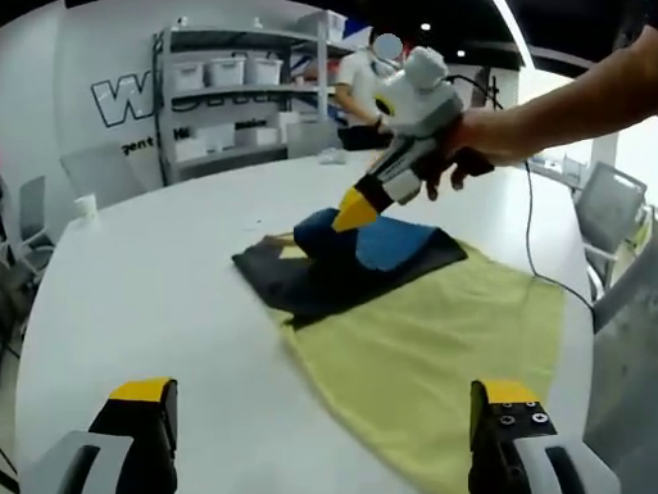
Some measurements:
the spot at pixel (148, 187) camera distance:
206.7cm
farther target (the garment near (340, 261), the yellow template near (430, 353)):
The garment
Euclidean the garment near (340, 261)–the yellow template near (430, 353):
14.6cm
camera proximity the spot at pixel (162, 398) vs the spot at pixel (276, 87):
The spot at pixel (162, 398)
d(the spot at pixel (400, 415), the spot at pixel (148, 187)):
264.4cm
more distant of the spot at pixel (441, 471) / the spot at pixel (207, 317):
The spot at pixel (207, 317)
